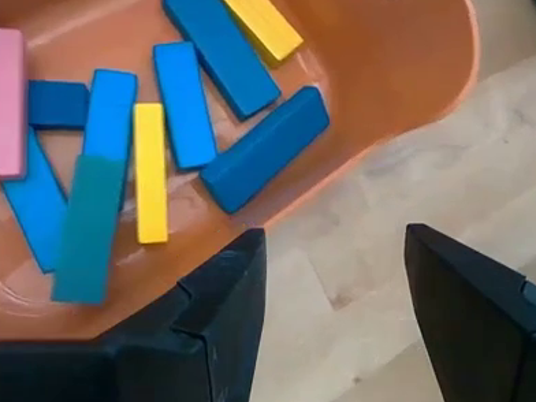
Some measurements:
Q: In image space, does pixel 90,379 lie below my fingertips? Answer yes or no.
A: Yes.
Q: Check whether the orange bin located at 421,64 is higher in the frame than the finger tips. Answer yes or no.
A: Yes.
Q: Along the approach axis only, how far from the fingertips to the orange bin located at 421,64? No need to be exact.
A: 13 centimeters forward.
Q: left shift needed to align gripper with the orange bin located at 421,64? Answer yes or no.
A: no
